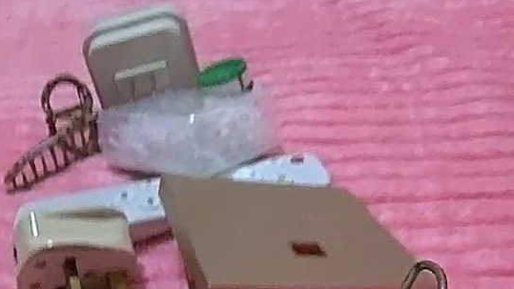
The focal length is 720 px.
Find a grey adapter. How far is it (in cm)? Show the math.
Location: (141, 53)
Opposite edges: (87, 69), (192, 42)
Span in the image = √((192 − 87)² + (69 − 42)²) = 108 px
True span ≈ 6.3 cm
Depth = focal length × true span ÷ span in the image = 720 × 6.3 ÷ 108 = 42.0 cm
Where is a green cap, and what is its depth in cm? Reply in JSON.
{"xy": [224, 74], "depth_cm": 38.6}
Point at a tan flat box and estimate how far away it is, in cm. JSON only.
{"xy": [280, 245], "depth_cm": 25.9}
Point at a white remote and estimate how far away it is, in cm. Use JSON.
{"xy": [141, 201], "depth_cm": 31.3}
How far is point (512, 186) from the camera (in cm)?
31.5
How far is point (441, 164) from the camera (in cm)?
33.8
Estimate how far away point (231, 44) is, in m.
0.492
